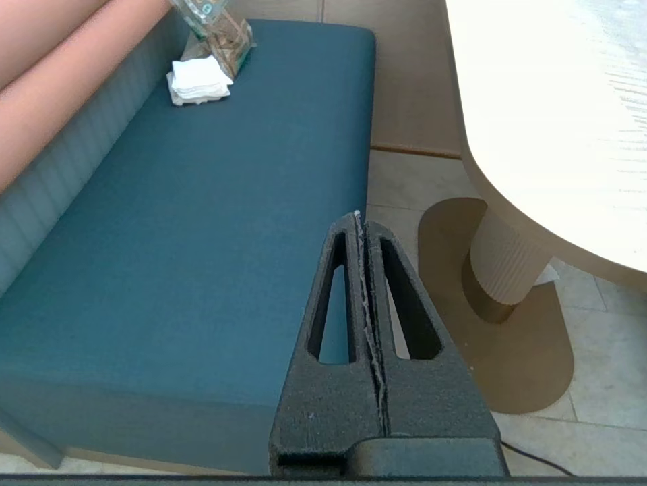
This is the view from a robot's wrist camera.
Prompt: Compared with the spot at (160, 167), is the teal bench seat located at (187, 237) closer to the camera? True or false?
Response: true

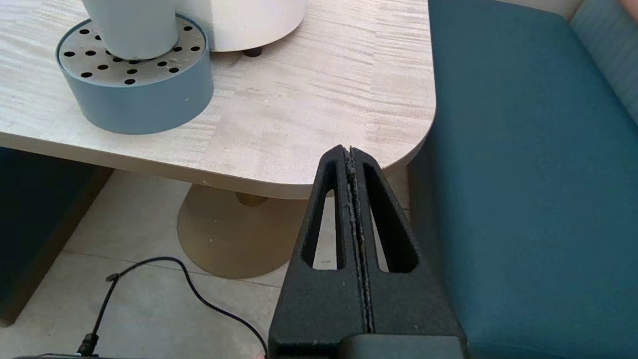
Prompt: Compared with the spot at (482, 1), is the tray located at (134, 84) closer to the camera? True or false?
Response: true

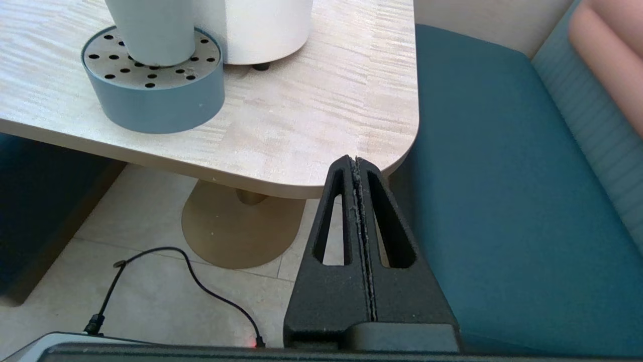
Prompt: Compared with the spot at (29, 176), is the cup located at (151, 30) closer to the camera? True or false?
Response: true

